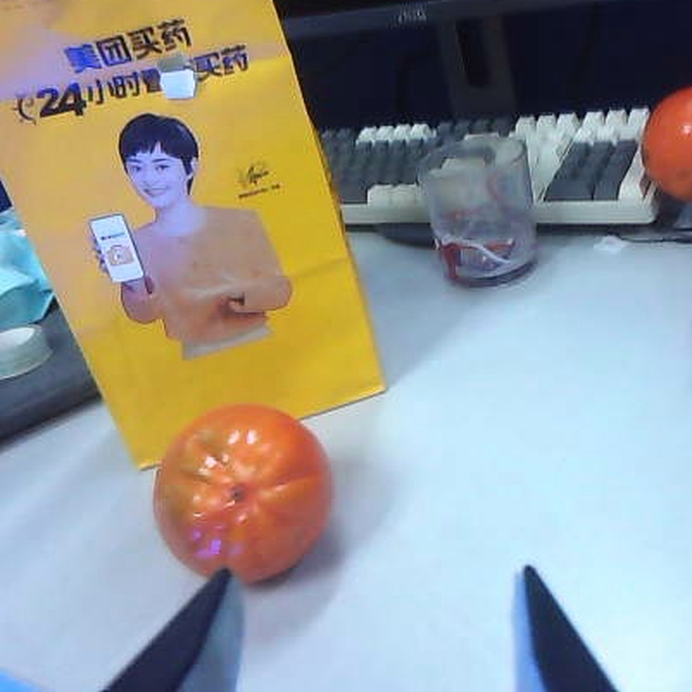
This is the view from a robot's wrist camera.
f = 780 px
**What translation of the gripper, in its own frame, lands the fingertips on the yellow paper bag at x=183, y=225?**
left: 5.3 inches, down: 4.2 inches, forward: 11.5 inches

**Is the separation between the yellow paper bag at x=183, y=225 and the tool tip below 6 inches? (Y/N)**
N

